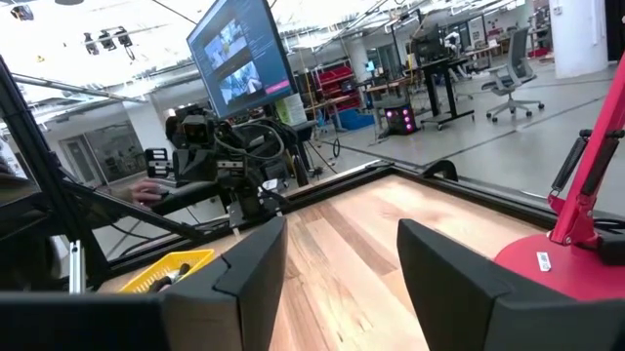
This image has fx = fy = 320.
The straight-line distance between the gripper tips and the white label at (543,257) is 13 inches.
